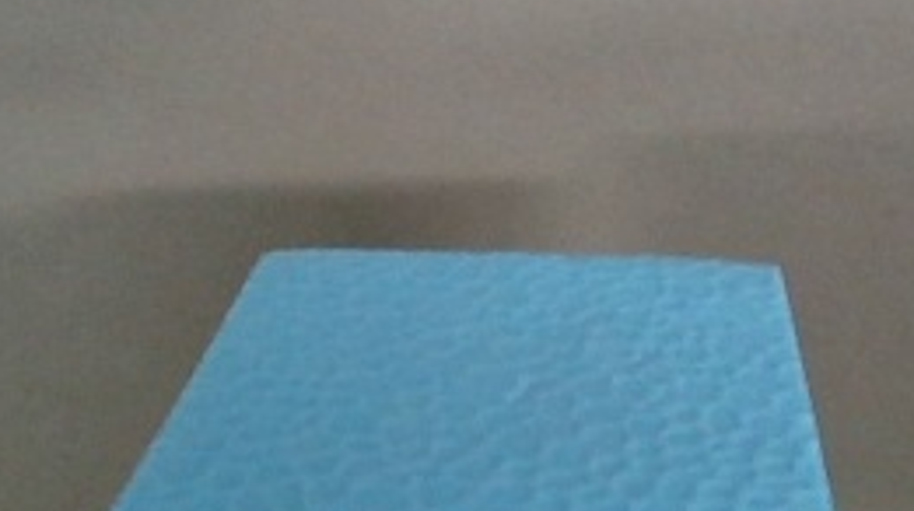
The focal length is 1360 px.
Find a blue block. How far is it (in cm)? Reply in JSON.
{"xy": [449, 488], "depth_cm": 11.4}
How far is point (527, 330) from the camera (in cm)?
13.7
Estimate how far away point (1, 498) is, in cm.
20.7
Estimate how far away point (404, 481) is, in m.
0.114
